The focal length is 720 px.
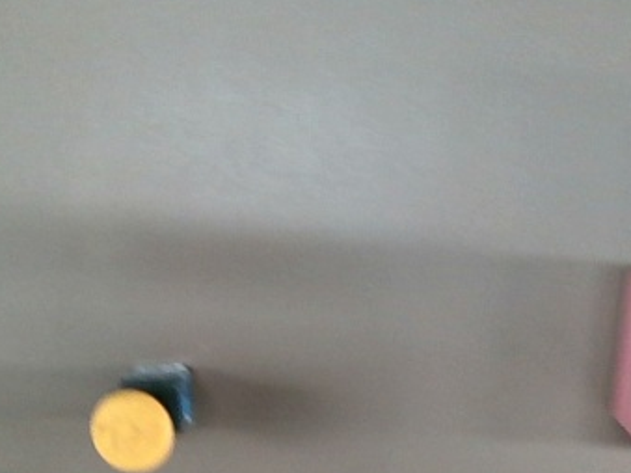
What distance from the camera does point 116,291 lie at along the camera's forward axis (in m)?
0.406

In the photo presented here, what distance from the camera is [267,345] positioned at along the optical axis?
0.414 m

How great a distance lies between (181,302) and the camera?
16.11 inches

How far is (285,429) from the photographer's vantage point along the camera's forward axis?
418mm

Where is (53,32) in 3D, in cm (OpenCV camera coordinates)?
(-14.3, -11.1, 39.5)

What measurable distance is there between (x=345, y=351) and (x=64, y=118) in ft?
0.674

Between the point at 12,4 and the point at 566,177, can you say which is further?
the point at 566,177

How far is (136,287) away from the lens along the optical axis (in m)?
0.407

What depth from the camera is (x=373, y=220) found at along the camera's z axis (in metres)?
0.415

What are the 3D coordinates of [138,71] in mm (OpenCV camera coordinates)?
(-97, -90, 400)

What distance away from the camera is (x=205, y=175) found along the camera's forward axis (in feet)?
1.332

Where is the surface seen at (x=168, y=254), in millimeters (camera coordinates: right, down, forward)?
(-84, 10, 407)

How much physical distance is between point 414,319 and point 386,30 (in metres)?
0.163

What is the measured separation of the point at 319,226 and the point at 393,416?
0.121 m

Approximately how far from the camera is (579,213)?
0.423m

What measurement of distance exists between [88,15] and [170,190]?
104 millimetres

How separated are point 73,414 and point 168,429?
0.340 feet

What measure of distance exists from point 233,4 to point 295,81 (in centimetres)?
5.3

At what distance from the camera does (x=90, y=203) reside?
1.320 feet
